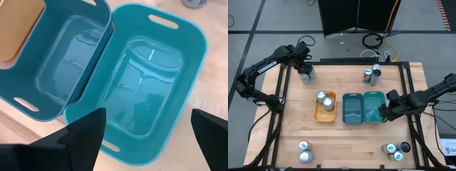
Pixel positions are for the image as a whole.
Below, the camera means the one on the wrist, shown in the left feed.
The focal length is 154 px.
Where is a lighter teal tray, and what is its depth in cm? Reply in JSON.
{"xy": [148, 81], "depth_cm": 28.0}
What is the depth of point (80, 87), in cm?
22.7
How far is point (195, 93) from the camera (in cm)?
26.9
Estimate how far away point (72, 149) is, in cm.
6.0
